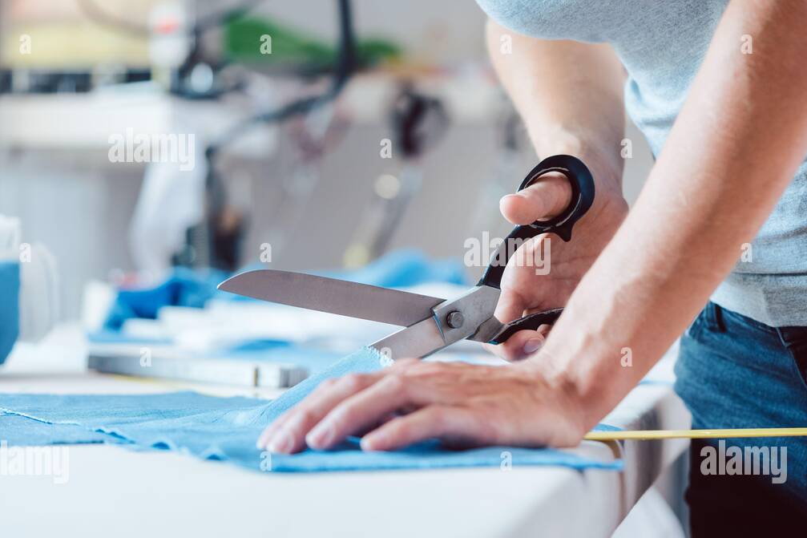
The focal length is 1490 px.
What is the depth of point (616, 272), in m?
0.841
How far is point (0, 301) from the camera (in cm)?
119.3
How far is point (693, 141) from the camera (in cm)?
83.2
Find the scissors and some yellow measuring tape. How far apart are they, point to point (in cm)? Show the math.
Scissors: at (421, 309), depth: about 100.1 cm
Yellow measuring tape: at (749, 433), depth: about 91.0 cm
Difference in the image plane: about 21.9 cm
Depth difference = 100.1 - 91.0 = 9.1 cm
Straight-line distance = sqrt(difference in the image plane^2 + depth difference^2) = sqrt(21.9^2 + 9.1^2) = 23.7 cm
